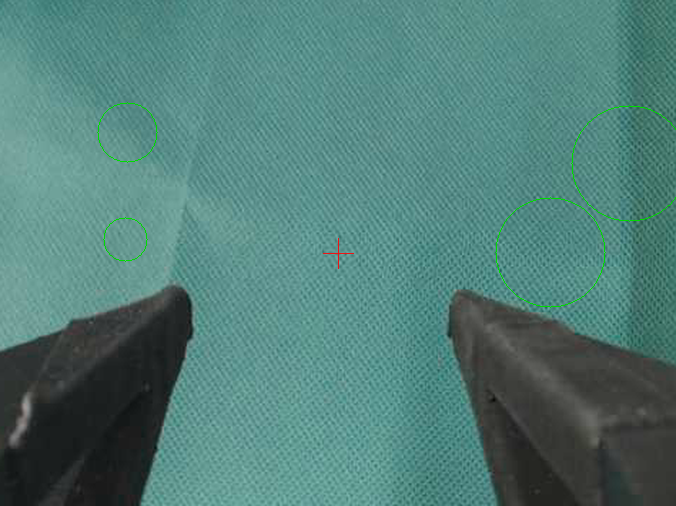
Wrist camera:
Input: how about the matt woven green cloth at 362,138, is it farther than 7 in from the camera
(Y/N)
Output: Y.
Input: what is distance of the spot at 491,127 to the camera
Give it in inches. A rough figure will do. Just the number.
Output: 10
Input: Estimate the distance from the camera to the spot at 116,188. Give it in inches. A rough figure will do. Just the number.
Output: 10
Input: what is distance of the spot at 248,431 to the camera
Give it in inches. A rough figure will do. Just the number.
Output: 9
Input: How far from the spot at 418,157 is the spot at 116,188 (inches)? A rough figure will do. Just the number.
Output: 3
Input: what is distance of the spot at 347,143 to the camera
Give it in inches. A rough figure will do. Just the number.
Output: 10
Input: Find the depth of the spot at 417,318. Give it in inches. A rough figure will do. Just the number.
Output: 9
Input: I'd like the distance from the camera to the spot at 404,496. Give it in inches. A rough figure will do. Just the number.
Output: 9
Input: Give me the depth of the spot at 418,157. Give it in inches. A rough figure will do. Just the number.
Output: 10
